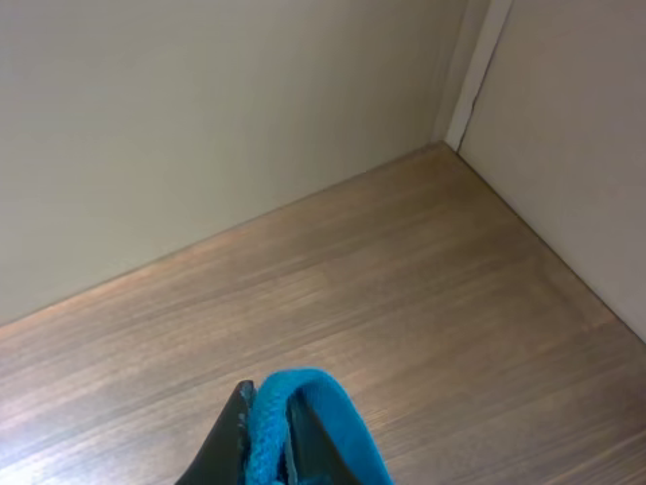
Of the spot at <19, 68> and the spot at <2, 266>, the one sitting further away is the spot at <2, 266>.
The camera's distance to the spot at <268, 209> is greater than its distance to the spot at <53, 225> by 0.19 m.
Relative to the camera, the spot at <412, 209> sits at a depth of 0.74 m.
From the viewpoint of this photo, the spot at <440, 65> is 0.67 m away.
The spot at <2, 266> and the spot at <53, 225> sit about 0.10 m from each other.
